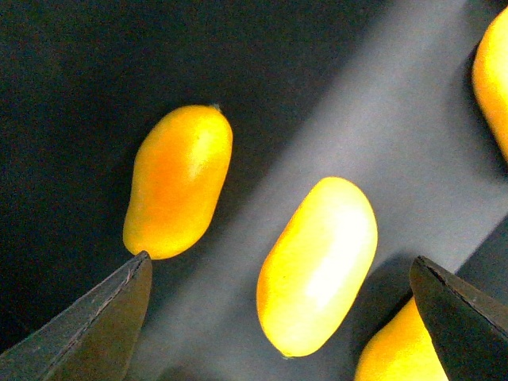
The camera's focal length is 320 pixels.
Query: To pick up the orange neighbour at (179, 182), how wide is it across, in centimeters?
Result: 6.2 centimeters
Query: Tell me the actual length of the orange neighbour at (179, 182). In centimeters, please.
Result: 11.0 centimeters
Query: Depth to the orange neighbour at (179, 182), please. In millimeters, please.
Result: 205 millimeters
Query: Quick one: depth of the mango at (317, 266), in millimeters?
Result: 186 millimeters
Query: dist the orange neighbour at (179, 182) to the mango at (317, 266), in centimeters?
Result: 10.0 centimeters
